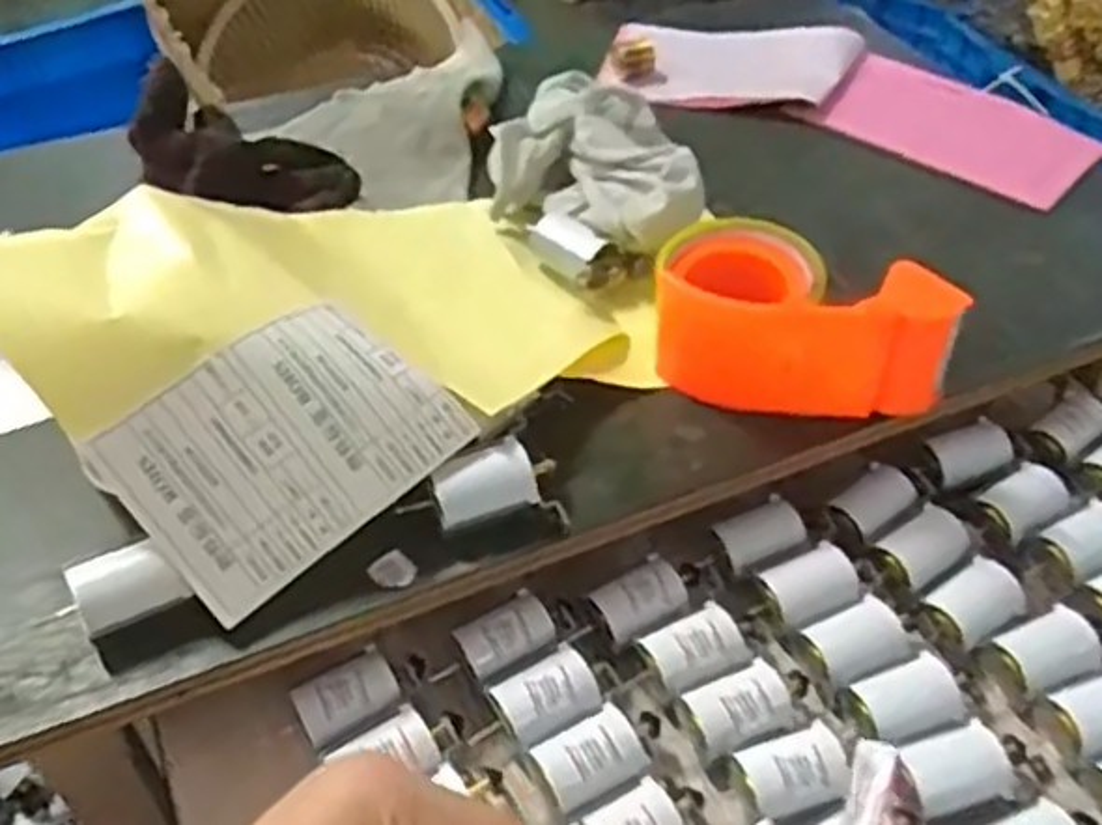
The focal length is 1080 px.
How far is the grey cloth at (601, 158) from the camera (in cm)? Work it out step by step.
Edges: (487, 164), (699, 164)
Actual span: about 13.7 cm
Span in pixels = 699 - 487 = 212 px
Distance from the camera = focal length * actual span / span in pixels = 1080 * 13.7 / 212 = 69.8 cm
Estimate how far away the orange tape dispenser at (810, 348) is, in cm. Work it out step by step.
Edges: (655, 290), (947, 369)
Actual span: about 16.6 cm
Span in pixels = sqrt((947 - 655)^2 + (369 - 290)^2) = 302 px
Distance from the camera = focal length * actual span / span in pixels = 1080 * 16.6 / 302 = 59.4 cm
